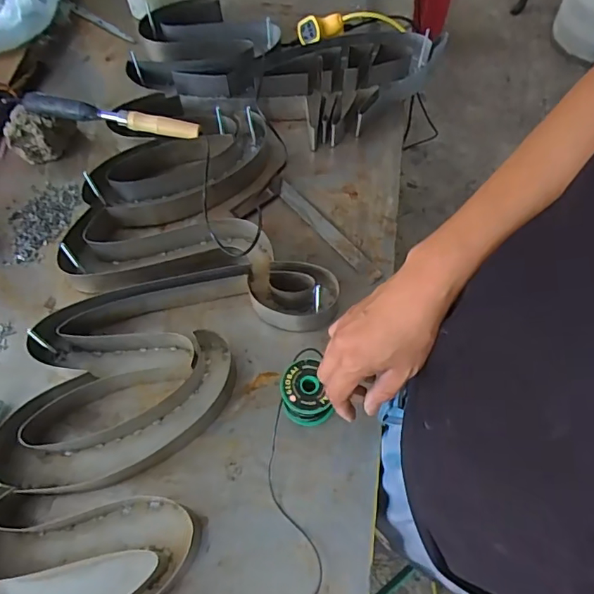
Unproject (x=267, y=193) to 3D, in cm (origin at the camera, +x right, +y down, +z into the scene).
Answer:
(-5.0, -17.5, 84.2)

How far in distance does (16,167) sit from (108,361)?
0.43 metres

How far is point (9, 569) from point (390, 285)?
1.772 ft

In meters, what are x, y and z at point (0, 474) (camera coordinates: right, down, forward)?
(-0.385, 0.230, 0.648)

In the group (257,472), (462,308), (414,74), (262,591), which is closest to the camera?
(462,308)

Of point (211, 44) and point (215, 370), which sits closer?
point (215, 370)

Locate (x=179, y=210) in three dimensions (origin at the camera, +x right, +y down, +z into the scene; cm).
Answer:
(-19.1, -14.1, 80.9)

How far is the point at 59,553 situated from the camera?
59.6 cm

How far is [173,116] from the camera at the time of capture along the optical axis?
0.84m

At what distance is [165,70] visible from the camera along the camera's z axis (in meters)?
0.94

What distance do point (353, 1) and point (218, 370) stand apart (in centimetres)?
89.0

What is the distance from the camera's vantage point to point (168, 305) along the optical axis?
755 mm

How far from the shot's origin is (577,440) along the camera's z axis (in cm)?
26.9

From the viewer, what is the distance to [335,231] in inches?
32.03

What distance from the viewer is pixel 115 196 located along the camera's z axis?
84.3 centimetres

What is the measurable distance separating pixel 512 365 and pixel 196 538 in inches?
18.18

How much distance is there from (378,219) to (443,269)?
434 mm

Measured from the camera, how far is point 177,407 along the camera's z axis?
0.69 m

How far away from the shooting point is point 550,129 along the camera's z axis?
38.9 cm

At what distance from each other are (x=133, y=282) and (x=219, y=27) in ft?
1.81

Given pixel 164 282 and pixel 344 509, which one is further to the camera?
pixel 164 282

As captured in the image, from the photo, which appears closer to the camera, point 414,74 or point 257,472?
point 257,472

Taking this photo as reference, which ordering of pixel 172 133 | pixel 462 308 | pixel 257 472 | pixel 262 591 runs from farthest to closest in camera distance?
pixel 172 133
pixel 257 472
pixel 262 591
pixel 462 308
